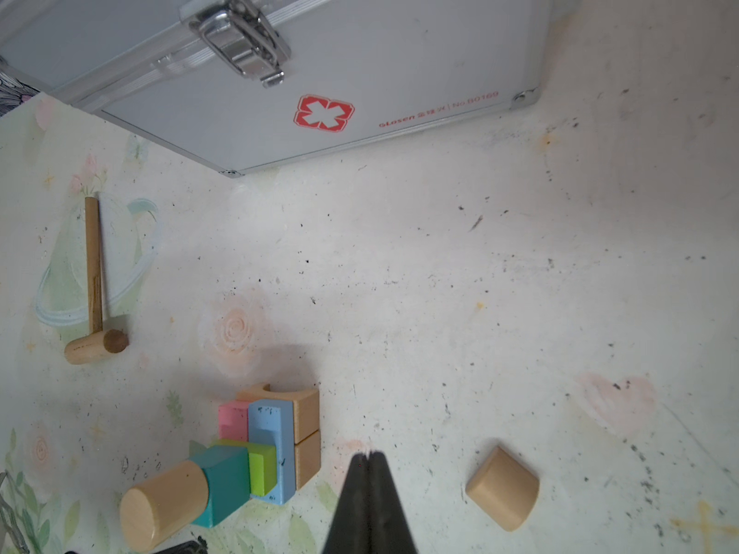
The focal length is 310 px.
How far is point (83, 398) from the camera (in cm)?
38.0
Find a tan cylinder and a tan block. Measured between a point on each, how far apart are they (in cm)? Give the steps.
Tan cylinder: pixel (162, 504), depth ≈ 15.0 cm
Tan block: pixel (504, 487), depth ≈ 18.0 cm
Offset across the image ≈ 17.9 cm
Depth offset = 18.0 - 15.0 = 3.0 cm
Straight-line distance = sqrt(offset across the image^2 + depth offset^2) = sqrt(17.9^2 + 3.0^2) = 18.1 cm
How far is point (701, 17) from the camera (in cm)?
16.2
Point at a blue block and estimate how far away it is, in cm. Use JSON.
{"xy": [270, 414], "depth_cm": 21.1}
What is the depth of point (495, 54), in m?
0.151
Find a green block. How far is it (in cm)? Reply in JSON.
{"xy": [263, 458], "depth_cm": 19.7}
